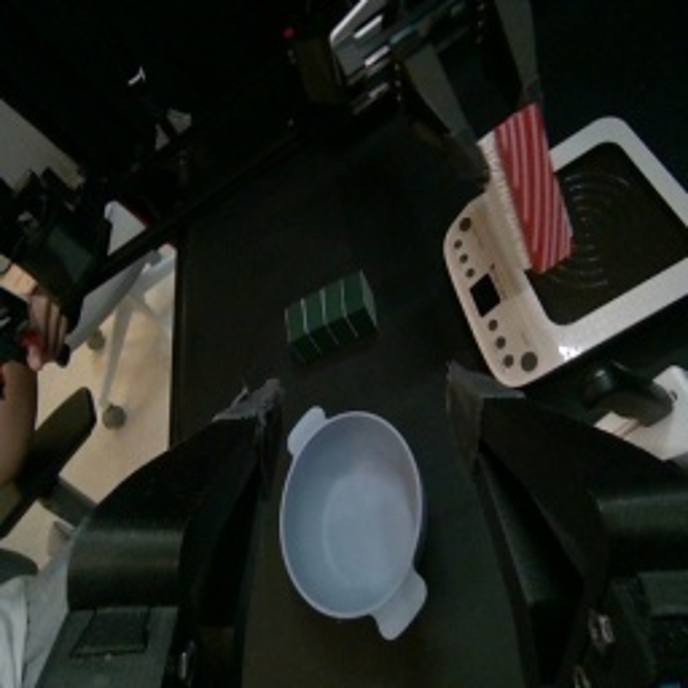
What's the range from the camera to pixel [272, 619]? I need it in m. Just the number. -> 0.380
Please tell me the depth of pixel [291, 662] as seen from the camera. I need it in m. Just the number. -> 0.358
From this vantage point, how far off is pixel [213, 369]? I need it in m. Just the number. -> 0.545
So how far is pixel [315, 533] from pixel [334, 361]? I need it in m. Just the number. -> 0.149
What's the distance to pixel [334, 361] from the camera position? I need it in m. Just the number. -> 0.472
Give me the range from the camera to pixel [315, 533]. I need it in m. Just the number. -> 0.373
